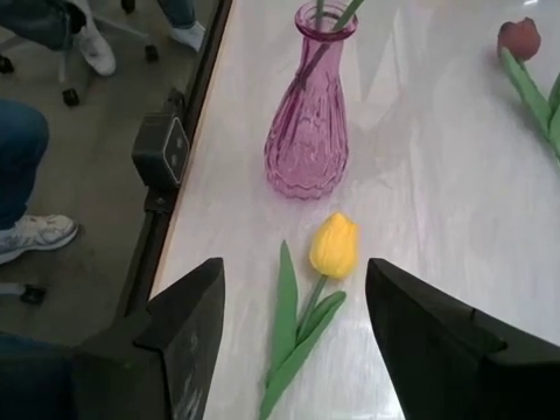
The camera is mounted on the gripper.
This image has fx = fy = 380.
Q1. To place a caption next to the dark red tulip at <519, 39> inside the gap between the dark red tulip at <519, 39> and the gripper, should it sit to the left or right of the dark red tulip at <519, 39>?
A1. left

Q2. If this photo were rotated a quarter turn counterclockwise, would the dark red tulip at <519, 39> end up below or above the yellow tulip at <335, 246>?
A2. above

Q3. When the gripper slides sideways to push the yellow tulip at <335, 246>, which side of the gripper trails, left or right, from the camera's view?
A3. left

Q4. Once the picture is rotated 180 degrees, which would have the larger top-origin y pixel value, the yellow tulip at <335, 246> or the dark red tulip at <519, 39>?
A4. the dark red tulip

